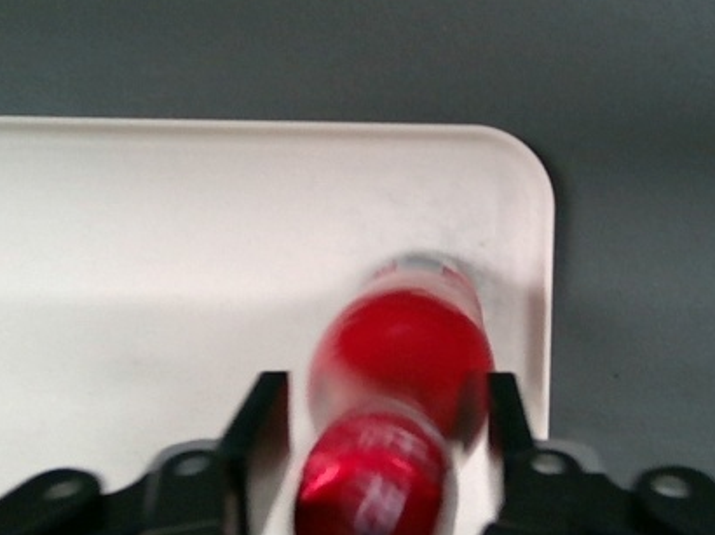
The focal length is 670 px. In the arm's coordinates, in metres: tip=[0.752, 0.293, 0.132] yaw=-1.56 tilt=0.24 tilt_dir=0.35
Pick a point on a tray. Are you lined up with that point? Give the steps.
Tray: pixel (115, 281)
Going straight down, the gripper lands at: (377, 407)
Offset right in the image ≈ -0.138 m
Offset up in the image ≈ 0.022 m
Image right, in the arm's axes = (cos(yaw), sin(yaw)) = (cos(-1.56), sin(-1.56)) = (0.011, -1.000)
Image up, in the arm's axes = (-sin(yaw), cos(yaw)) = (1.000, 0.011)
Move = offset right × image right + offset up × image up = -0.138 × (0.011, -1.000) + 0.022 × (1.000, 0.011) = (0.020, 0.138) m
Target = tip + move = (0.752, 0.293) + (0.020, 0.138) = (0.772, 0.431) m
Length of the move = √(0.020² + 0.138²) = 0.139 m
Lined up (within 0.02 m)? 0.139 ≥ 0.02, so no
